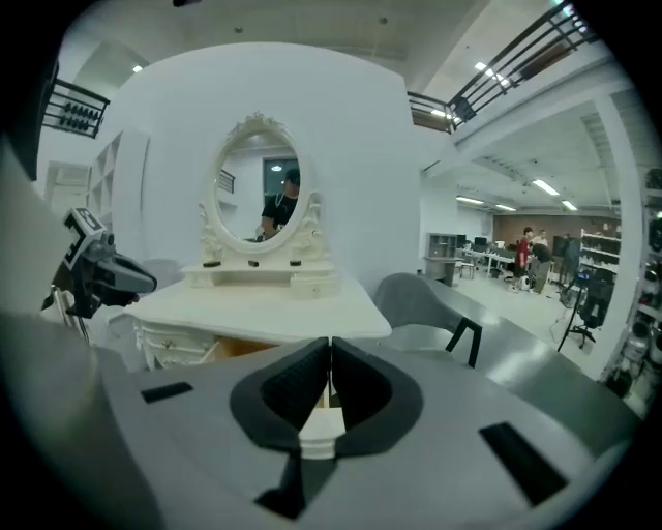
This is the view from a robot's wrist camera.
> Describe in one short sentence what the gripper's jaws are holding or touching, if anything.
The jaws are closed at the tips, and a small white object is visible between them, though it isn't clear whether they are gripping it.
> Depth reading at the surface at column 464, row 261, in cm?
In this image, the depth of the surface at column 464, row 261 is roughly 393.9 cm.
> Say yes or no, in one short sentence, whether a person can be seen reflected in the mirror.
Yes, a person in dark clothing is reflected in the mirror.
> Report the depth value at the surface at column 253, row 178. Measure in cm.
The camera's distance to the surface at column 253, row 178 comes out to 66.2 cm.
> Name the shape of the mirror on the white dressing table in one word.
Oval
